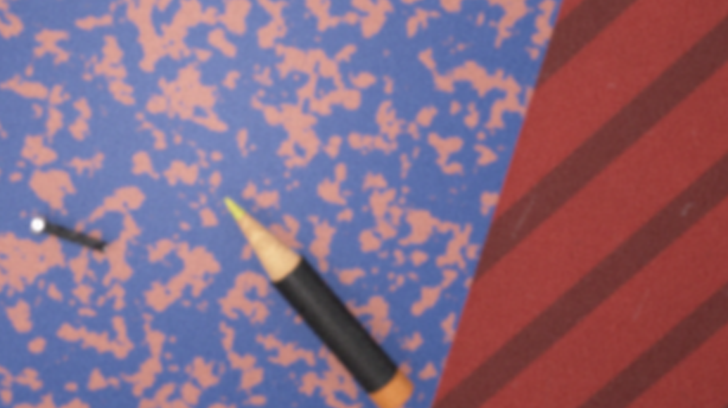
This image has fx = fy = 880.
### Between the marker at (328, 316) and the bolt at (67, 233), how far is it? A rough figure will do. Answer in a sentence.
Going straight from the bolt at (67, 233) to the marker at (328, 316) covers 12 centimetres.

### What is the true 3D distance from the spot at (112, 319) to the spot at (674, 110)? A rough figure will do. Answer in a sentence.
The spot at (112, 319) and the spot at (674, 110) sit about 27 centimetres from each other.

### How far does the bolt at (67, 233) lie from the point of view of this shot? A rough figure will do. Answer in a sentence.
The distance between the lens and the bolt at (67, 233) is 38 centimetres.

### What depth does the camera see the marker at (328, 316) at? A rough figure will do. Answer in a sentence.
Relative to the camera, the marker at (328, 316) sits at a depth of 38 centimetres.

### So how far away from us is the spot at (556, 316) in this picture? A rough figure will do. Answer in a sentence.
Looking through the camera, the spot at (556, 316) is about 42 centimetres away.

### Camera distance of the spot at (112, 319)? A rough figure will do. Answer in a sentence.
From the look of it, the spot at (112, 319) is 39 centimetres from the camera.

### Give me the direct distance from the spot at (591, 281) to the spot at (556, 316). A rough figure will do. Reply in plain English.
Straight-line distance, the spot at (591, 281) to the spot at (556, 316): 2 centimetres.

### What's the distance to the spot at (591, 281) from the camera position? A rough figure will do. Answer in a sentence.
The z-distance from the camera to the spot at (591, 281) is 42 centimetres.

